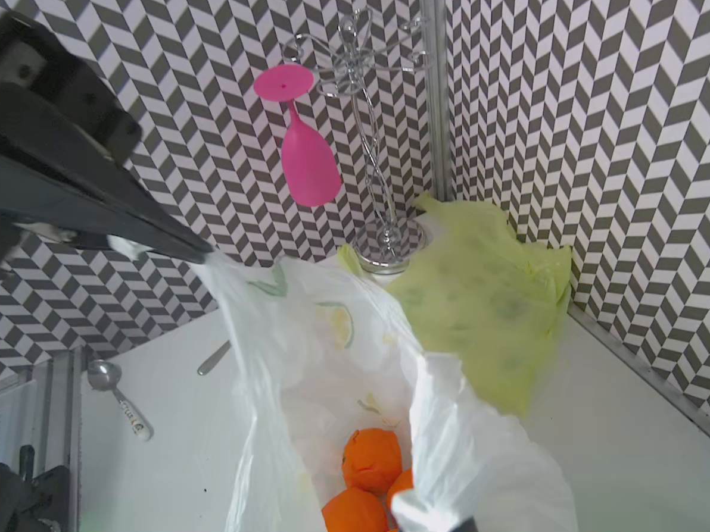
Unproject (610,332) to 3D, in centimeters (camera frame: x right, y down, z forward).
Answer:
(37.0, 8.9, 52.9)

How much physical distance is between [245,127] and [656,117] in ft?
1.790

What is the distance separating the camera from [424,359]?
137mm

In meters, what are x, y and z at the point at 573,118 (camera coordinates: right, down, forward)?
(0.275, -0.171, 0.468)

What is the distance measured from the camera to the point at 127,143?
0.795 feet

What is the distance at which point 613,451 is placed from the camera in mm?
451

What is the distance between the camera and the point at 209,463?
544 mm

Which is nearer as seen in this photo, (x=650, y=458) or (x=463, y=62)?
(x=650, y=458)

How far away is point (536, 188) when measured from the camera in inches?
22.65

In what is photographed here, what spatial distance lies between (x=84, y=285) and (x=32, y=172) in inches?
23.15

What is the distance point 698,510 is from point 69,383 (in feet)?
2.846

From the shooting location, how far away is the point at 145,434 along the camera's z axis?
0.587 m

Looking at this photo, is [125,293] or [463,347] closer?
[463,347]

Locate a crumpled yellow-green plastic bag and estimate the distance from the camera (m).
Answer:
(484, 310), 0.600 m

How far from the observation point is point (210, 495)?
0.513 meters

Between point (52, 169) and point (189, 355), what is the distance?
1.769ft

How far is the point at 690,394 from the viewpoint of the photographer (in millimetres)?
429

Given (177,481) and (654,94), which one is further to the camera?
(177,481)
